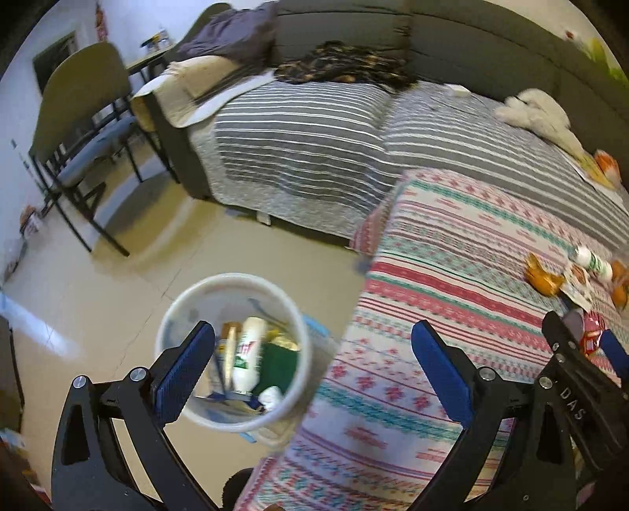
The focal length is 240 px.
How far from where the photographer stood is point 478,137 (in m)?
0.34

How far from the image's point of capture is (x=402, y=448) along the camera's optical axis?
152 millimetres

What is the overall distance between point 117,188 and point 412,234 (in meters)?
1.75

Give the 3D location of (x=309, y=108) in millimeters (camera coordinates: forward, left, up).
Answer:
(436, 12, 308)

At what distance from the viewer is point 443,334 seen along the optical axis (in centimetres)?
21.2

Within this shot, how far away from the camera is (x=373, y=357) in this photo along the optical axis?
0.21 m

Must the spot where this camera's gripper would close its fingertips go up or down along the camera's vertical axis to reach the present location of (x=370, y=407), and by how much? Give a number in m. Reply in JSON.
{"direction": "down", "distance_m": 0.099}

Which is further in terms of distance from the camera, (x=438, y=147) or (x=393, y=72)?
(x=393, y=72)

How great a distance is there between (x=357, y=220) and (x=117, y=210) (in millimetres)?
1290

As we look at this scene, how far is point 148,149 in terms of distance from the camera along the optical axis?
4.655 ft

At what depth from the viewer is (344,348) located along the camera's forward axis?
8.79 inches

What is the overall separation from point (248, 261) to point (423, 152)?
0.55m

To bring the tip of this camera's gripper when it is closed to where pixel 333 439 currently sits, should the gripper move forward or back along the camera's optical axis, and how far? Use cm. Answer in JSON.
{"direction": "forward", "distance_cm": 3.7}

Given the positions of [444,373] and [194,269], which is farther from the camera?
[194,269]

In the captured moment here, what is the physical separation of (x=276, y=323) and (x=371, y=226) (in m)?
0.26

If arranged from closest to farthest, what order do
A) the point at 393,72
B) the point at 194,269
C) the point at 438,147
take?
the point at 438,147 < the point at 393,72 < the point at 194,269

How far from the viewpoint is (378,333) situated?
0.735ft

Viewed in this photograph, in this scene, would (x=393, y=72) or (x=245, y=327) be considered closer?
(x=245, y=327)

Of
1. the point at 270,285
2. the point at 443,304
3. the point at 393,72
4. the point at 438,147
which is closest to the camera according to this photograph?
the point at 443,304

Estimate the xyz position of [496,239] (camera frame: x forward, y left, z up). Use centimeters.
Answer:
(26.7, -25.3, 2.4)

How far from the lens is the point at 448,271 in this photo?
251 millimetres

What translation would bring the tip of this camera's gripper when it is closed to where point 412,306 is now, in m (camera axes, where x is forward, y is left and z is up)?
(0.103, -0.101, -0.017)

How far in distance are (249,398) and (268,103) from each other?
23.41 inches

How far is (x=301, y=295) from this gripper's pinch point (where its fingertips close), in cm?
49.6

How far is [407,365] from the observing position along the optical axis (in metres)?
0.20

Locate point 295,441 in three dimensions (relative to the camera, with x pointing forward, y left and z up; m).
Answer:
(0.173, 0.017, -0.168)

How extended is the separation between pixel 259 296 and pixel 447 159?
0.38 meters
